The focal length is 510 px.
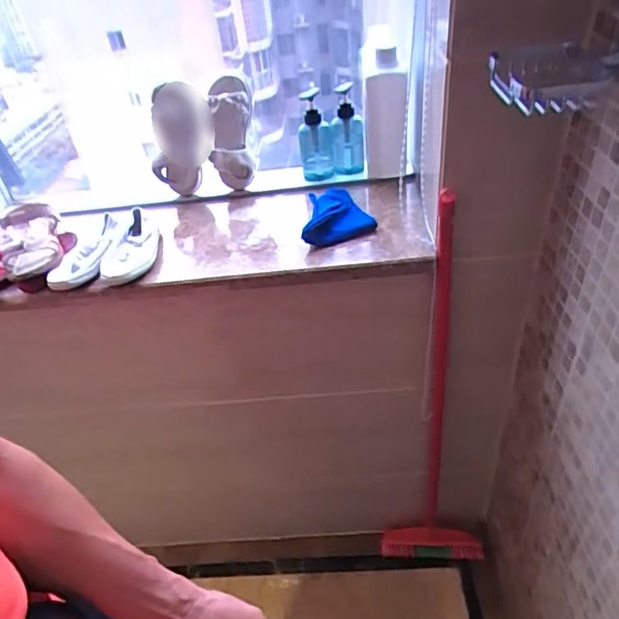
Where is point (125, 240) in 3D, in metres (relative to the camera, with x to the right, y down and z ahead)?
(-0.293, -0.110, 0.806)

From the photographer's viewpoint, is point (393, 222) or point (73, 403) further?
point (73, 403)

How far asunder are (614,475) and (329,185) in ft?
2.078

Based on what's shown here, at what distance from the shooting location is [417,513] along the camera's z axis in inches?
48.57

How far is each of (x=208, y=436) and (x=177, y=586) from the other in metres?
0.589

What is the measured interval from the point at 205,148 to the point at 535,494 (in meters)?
0.816

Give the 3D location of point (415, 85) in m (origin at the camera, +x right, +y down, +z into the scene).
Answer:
(0.148, -0.311, 0.701)

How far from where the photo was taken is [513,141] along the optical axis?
615 mm

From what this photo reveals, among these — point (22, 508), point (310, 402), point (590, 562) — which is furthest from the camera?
point (310, 402)

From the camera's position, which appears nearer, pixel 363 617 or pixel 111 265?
pixel 111 265

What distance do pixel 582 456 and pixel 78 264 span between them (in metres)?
0.788

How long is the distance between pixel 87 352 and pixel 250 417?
336 mm

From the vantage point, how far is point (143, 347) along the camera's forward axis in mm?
871

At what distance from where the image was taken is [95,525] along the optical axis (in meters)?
0.435

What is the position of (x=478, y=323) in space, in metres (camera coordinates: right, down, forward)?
(0.293, 0.024, 0.877)

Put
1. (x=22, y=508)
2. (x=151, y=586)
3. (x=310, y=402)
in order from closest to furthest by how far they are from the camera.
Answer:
(x=22, y=508) → (x=151, y=586) → (x=310, y=402)

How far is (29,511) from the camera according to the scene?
397 mm

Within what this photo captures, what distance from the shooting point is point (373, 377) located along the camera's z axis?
964 millimetres

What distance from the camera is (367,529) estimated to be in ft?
4.262

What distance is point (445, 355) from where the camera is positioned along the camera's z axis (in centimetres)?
96.3

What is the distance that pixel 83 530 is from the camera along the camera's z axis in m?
0.423

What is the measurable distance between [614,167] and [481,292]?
0.335 metres

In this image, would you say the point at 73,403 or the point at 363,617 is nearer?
the point at 73,403
